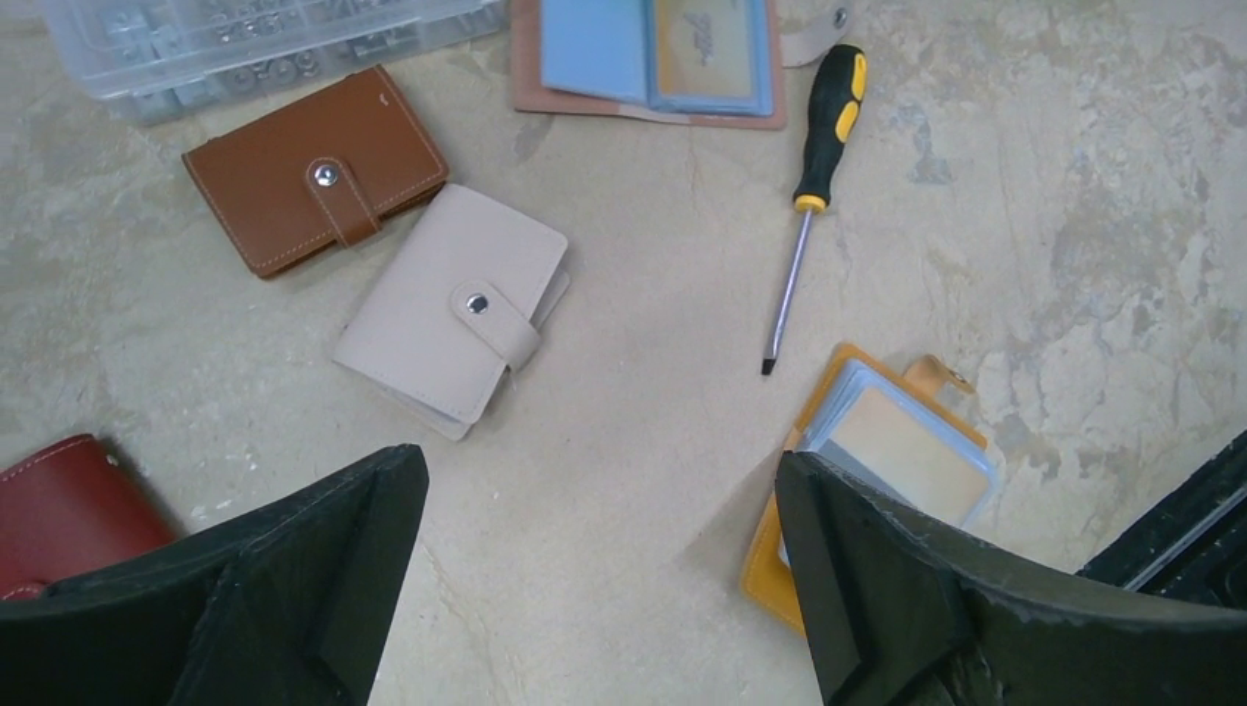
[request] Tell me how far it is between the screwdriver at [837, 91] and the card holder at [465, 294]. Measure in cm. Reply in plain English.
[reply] Approximately 23.6 cm.
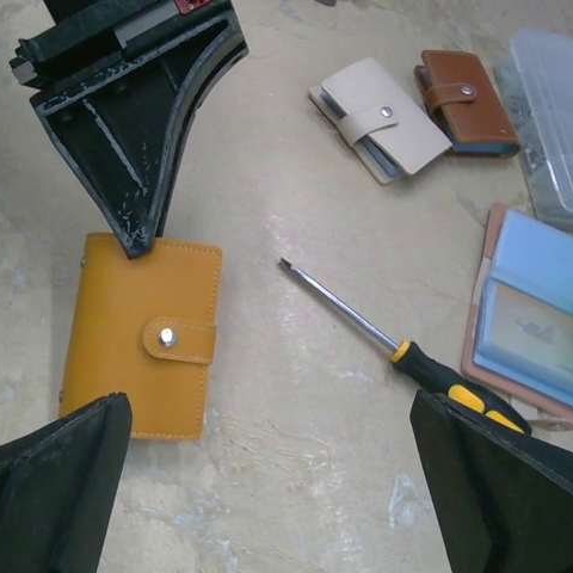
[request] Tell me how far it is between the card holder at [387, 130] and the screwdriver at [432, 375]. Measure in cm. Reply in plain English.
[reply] Approximately 19.8 cm.
